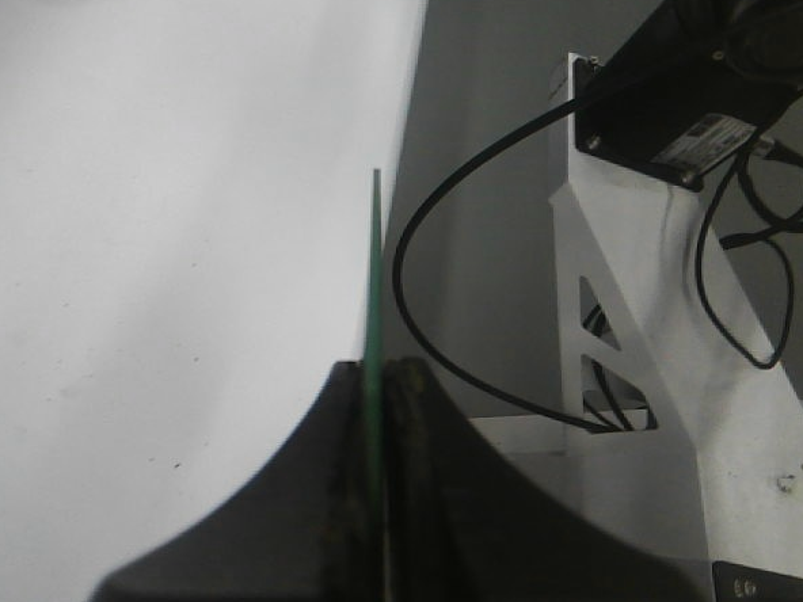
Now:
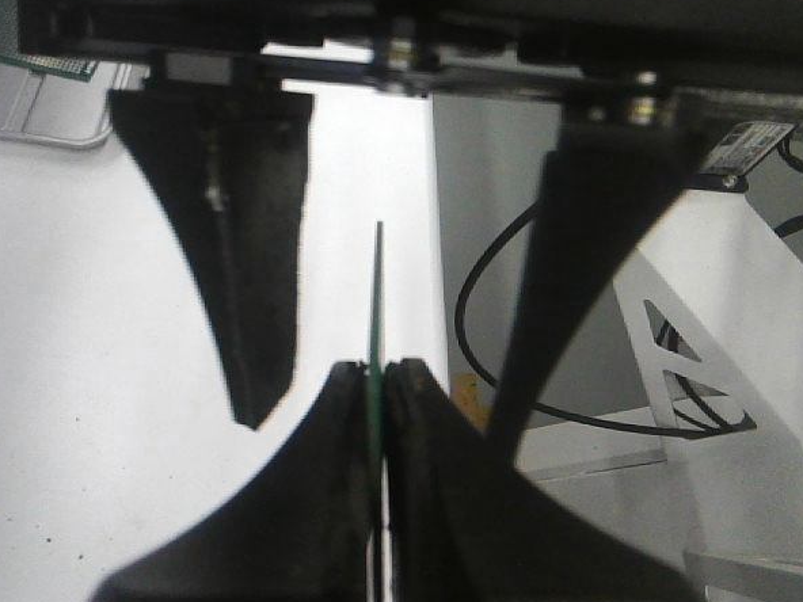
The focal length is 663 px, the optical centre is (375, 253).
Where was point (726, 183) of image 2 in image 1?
[683, 178]
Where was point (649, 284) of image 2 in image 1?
[589, 260]
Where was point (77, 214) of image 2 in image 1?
[35, 33]
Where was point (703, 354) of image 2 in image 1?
[624, 343]
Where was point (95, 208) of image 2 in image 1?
[55, 32]
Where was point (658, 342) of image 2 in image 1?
[585, 324]
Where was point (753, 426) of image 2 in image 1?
[654, 425]
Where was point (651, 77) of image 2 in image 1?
moved
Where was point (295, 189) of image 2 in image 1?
moved
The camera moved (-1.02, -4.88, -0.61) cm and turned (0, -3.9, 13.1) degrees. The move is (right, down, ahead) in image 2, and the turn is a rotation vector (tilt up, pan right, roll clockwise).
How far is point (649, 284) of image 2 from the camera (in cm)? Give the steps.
In image 1: (589, 260)
Lens distortion: small
Corrected for the turn = (589, 260) rotated by (0, 3.9, -13.1) degrees = (636, 205)
Parallax in y = 205 - 284 = -79 px
Pixels from centre = 205 - 253 = -48 px
Depth = (focal length * move down - pixels from centre * move ahead) / parallax = (663 * (-4.88) - (-48) * (-0.61)) / (-79) = (-3235.44 - 29.28) / (-79) = -3264.72 / (-79) = 41.3 cm
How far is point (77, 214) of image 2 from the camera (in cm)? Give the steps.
In image 1: (35, 33)
Lens distortion: small
Corrected for the turn = (35, 33) rotated by (0, 3.9, -13.1) degrees = (51, 115)
Parallax in y = 115 - 214 = -99 px
Pixels from centre = 115 - 253 = -138 px
Depth = (focal length * move down - pixels from centre * move ahead) / parallax = (663 * (-4.88) - (-138) * (-0.61)) / (-99) = (-3235.44 - 84.18) / (-99) = -3319.62 / (-99) = 33.5 cm
